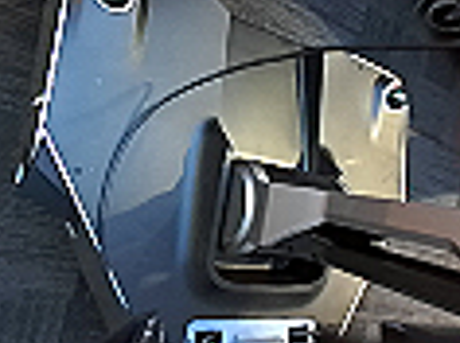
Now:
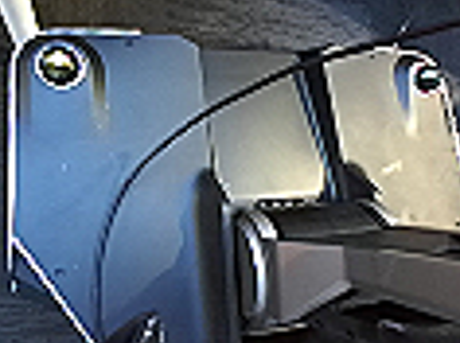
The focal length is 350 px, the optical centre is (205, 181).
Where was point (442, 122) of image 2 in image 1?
[396, 136]
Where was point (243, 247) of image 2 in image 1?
[237, 187]
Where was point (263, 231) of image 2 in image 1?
[258, 175]
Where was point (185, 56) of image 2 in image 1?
[216, 17]
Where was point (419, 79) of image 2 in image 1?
[389, 98]
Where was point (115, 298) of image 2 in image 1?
[119, 204]
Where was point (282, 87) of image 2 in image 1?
[285, 70]
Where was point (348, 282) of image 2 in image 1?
[325, 218]
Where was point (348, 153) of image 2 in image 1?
[325, 140]
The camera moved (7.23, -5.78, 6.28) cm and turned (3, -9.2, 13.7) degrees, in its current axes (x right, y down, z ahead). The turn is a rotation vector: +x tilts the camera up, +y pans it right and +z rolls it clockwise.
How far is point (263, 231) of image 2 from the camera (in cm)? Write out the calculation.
In image 1: (258, 175)
Lens distortion: small
With the camera's turn undone = (258, 175) rotated by (-3, 9.2, -13.7) degrees = (316, 174)
Disparity in y = 174 - 231 = -57 px
Pixels from centre = 174 - 181 = -7 px
Depth = (focal length × move down - pixels from centre × move ahead) / disparity = (350 × (-5.78) - (-7) × 6.28) / (-57) = (-2023 - (-43.96)) / (-57) = -1979.04 / (-57) = 34.7 cm
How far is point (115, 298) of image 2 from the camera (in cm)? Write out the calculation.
In image 1: (119, 204)
Lens distortion: small
With the camera's turn undone = (119, 204) rotated by (-3, 9.2, -13.7) degrees = (186, 234)
Disparity in x = 186 - 115 = 71 px
Pixels from centre = 186 - 205 = -19 px
Depth = (focal length × move right - pixels from centre × move ahead) / disparity = (350 × 7.23 - (-19) × 6.28) / 71 = (2530.5 - (-119.32)) / 71 = 2649.82 / 71 = 37.3 cm
